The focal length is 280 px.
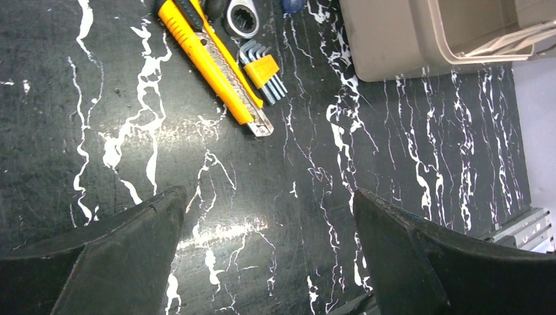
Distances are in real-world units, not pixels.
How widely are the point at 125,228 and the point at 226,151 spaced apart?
6.26 inches

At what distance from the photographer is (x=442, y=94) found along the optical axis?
43.8cm

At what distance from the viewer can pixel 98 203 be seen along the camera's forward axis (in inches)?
7.63

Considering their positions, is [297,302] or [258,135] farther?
[297,302]

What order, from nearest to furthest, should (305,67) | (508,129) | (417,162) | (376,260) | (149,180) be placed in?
(376,260) < (149,180) < (305,67) < (417,162) < (508,129)

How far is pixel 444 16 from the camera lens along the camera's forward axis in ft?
1.309

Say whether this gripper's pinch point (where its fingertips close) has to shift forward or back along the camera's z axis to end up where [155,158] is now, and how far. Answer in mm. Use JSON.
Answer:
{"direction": "forward", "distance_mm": 65}

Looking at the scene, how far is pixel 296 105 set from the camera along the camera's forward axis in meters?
0.288

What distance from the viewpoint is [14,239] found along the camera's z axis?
0.557 feet

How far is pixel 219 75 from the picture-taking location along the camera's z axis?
23.1 cm

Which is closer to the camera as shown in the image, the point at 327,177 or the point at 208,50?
the point at 208,50

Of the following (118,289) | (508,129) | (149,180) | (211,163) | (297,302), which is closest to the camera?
(118,289)

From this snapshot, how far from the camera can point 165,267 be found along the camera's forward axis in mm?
123

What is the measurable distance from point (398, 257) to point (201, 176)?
0.563 ft

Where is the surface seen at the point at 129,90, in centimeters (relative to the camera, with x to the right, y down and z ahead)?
(-10.6, -5.1, 20.9)

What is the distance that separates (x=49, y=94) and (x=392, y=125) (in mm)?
354

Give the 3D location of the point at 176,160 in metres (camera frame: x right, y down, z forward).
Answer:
(-0.076, 0.000, 0.223)

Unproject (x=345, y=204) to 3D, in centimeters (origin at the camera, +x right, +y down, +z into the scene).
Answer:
(8.1, 4.9, 31.4)

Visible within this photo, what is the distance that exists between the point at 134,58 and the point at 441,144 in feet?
1.386

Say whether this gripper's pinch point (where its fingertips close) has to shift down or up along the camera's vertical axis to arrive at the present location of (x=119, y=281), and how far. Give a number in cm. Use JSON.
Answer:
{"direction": "down", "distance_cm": 1.9}

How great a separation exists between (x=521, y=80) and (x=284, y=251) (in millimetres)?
677

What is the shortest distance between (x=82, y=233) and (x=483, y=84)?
64.1 cm

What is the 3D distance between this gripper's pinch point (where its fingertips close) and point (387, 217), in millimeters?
64

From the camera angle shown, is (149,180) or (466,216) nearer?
(149,180)

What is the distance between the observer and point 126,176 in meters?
0.204

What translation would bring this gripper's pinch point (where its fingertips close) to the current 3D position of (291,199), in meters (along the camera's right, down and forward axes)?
(0.020, 0.021, 0.128)

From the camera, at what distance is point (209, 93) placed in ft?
0.791
